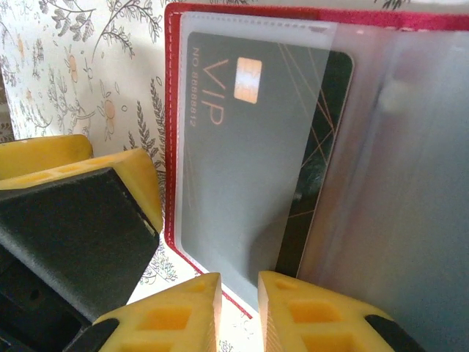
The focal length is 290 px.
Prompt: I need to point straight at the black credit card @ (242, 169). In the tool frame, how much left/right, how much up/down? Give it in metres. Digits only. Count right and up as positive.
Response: 0.001, 0.032

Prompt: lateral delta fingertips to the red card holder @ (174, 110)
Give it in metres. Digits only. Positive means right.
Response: -0.027

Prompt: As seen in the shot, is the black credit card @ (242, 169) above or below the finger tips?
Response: above

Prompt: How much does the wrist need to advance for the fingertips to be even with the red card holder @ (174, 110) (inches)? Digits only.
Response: 2.0

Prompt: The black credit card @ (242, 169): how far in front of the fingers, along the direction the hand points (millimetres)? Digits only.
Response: 21

